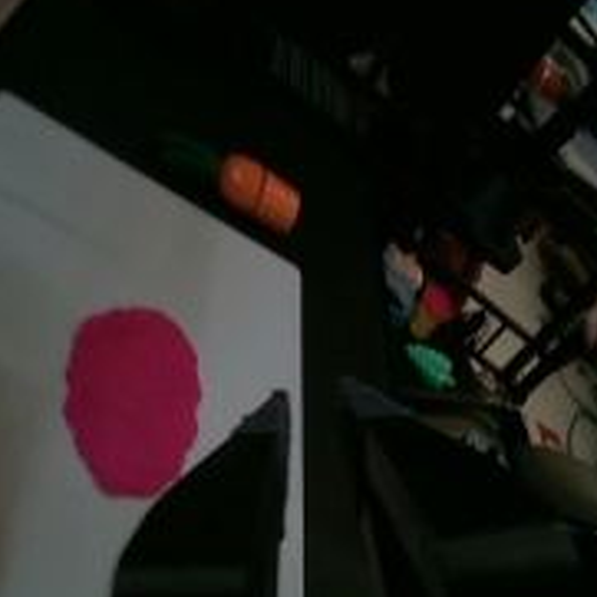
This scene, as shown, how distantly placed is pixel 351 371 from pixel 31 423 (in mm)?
273

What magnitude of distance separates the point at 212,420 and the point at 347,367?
0.155m

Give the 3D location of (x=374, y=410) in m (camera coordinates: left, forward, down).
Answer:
(-0.018, 0.119, 0.020)

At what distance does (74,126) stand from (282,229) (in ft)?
0.656

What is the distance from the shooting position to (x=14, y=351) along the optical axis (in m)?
0.321

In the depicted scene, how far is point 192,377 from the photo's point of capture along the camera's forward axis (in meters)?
0.380

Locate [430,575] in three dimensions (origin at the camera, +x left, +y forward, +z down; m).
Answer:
(-0.021, 0.079, 0.032)

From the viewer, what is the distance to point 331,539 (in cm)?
36.8

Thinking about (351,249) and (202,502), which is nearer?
(202,502)

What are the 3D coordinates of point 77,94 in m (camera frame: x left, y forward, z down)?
(0.205, 0.485, -0.142)

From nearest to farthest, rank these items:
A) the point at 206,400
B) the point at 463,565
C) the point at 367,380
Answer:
the point at 463,565, the point at 206,400, the point at 367,380

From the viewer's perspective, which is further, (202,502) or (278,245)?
(278,245)

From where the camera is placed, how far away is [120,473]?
1.030ft

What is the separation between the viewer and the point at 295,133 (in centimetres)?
66.7

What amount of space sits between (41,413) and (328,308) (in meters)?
0.278

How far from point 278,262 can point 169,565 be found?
0.436 metres

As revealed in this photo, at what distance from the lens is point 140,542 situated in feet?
0.264

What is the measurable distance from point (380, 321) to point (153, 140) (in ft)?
0.879

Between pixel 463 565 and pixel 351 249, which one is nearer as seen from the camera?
pixel 463 565

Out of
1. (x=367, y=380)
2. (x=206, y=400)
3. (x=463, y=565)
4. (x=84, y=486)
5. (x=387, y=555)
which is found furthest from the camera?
(x=367, y=380)

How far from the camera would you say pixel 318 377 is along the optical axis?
17.75 inches

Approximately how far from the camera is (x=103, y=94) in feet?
1.657

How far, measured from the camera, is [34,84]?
46.0cm
